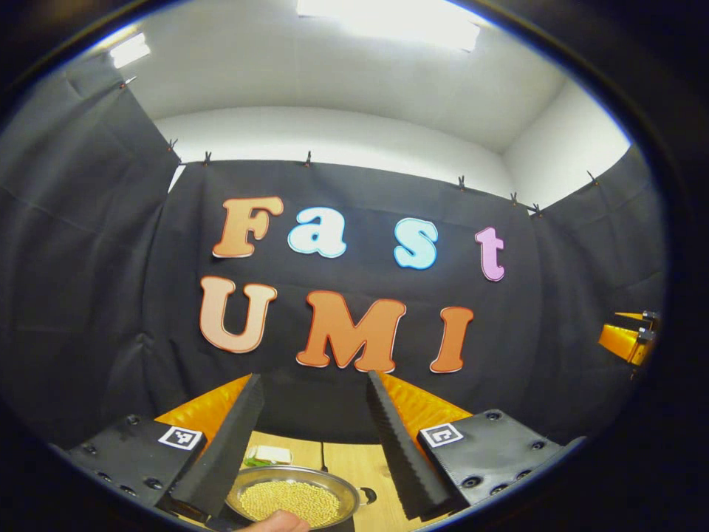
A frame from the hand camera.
<question>Is it the case that point (388, 380) lies farther from the camera than point (346, 409)? Write 1 for yes and 0 for no.</question>
<answer>0</answer>
<question>distance from camera to point (318, 96)? Answer in mm. Reply in plain English.</question>
<answer>Around 1775 millimeters.</answer>
<question>How far is point (131, 313) to point (388, 380)? Answer in mm. Reply in plain English.</question>
<answer>They're about 896 millimeters apart.</answer>
<question>If I'm looking through this camera, how far away is point (193, 254)? Answer in mm. Reply in plain English.</question>
<answer>Roughly 759 millimeters.</answer>
